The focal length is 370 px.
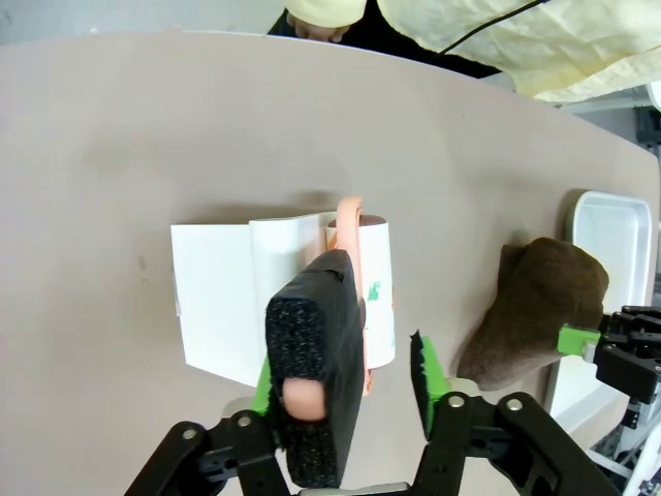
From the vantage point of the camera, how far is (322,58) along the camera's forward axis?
0.878 ft

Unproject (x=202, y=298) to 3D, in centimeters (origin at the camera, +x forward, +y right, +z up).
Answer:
(23.4, -8.8, -2.0)

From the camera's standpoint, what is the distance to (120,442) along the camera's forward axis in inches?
9.56

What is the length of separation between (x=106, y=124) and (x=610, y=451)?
3.13m

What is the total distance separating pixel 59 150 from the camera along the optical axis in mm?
202

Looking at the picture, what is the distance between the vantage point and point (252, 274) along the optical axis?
0.20m

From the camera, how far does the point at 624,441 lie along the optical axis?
4.753ft

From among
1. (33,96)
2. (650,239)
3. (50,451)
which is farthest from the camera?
(650,239)

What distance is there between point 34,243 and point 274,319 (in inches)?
8.77

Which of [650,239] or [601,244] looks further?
[650,239]

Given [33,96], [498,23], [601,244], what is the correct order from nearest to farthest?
1. [33,96]
2. [498,23]
3. [601,244]

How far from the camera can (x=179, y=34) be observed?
0.728 ft

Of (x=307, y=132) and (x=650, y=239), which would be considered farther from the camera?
(x=650, y=239)

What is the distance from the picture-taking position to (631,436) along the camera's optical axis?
4.504 ft

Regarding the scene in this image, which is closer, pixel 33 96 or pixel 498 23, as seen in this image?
pixel 33 96

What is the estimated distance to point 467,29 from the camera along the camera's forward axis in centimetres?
32.4

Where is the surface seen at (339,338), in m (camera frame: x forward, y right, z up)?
(0.120, 0.001, -0.023)

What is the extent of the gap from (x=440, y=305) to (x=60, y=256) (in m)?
0.32

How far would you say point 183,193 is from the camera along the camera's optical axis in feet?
0.80

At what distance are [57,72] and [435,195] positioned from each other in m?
0.33

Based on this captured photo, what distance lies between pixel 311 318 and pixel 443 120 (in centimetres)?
28.6

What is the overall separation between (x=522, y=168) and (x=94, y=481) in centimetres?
52.3

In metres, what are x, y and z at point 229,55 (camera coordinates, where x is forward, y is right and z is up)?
(0.240, -0.080, 0.157)
